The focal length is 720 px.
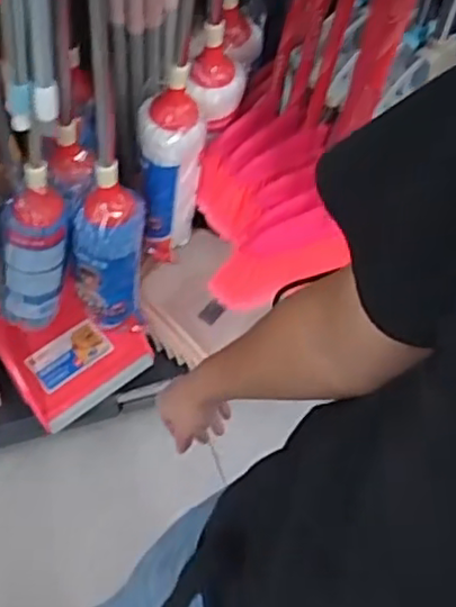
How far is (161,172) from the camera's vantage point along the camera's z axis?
42.26 inches

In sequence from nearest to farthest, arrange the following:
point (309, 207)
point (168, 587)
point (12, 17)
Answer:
point (168, 587), point (12, 17), point (309, 207)

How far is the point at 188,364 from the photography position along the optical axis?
150.2cm

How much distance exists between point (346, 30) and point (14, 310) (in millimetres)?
698

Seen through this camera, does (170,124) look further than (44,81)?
Yes

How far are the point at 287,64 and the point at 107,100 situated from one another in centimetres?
29.7

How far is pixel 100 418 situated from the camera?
151.3 centimetres

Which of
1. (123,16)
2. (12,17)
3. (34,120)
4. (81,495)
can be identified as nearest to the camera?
(12,17)

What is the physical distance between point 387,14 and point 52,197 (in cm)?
51.3

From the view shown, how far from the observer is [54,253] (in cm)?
109.7

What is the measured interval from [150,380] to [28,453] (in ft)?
1.033

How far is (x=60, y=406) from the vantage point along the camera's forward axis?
55.06 inches

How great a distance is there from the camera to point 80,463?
1.578 metres

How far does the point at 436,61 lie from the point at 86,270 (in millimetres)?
611

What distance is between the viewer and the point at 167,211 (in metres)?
1.167

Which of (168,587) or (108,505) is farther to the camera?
(108,505)

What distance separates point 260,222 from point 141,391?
0.568 meters

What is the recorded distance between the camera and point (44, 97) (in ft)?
2.696

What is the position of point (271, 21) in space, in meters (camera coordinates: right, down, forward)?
(0.071, -0.460, 1.162)

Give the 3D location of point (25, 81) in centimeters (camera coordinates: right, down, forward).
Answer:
(-23.7, -26.0, 80.7)

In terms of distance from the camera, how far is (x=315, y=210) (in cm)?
105.4

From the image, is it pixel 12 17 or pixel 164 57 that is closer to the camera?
pixel 12 17

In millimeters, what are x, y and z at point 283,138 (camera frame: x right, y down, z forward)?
(86, -264, 1153)
